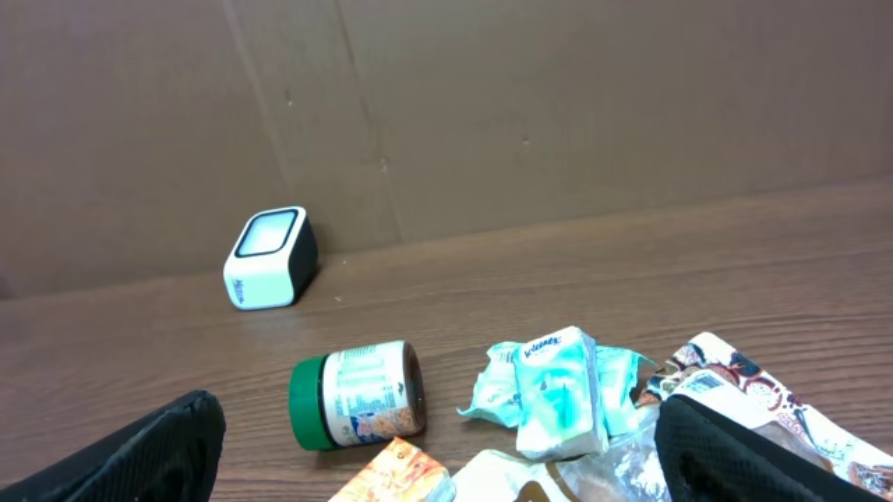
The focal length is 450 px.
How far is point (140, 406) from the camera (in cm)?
43.3
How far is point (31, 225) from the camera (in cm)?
74.8
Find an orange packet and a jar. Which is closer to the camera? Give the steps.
Orange packet: at (405, 476), depth ≈ 27.1 cm
Jar: at (355, 388), depth ≈ 30.1 cm
Comparison: 27.1 < 30.1
Closer: orange packet
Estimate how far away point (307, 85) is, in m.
0.580
